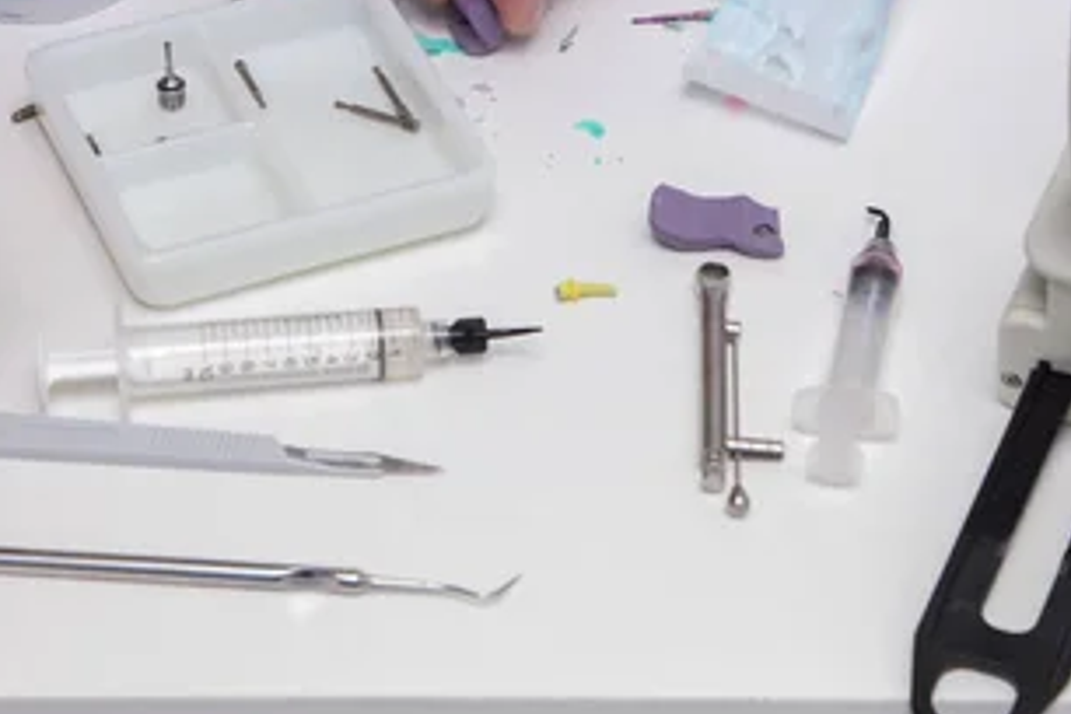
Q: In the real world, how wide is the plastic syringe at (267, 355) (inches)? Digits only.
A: 0.7
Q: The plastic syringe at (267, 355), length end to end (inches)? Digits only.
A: 5.0
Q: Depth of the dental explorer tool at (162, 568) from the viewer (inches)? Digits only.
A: 38.2
